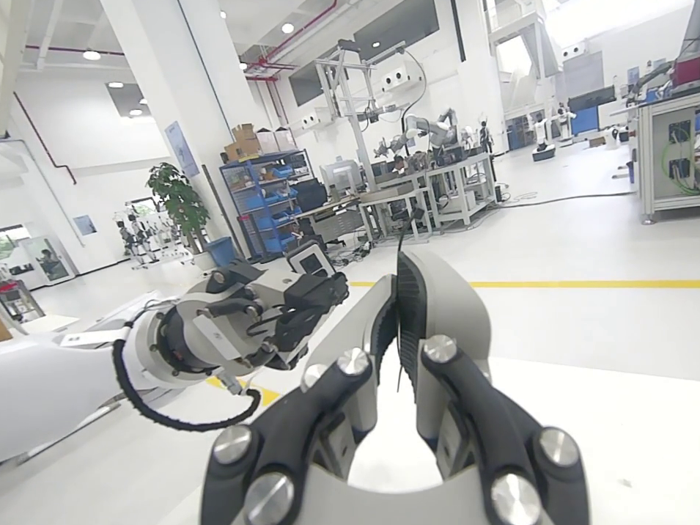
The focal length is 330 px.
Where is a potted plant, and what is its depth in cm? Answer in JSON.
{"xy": [169, 185], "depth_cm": 424.0}
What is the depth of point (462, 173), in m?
3.911
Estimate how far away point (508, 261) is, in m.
2.641
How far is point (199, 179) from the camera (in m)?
4.077
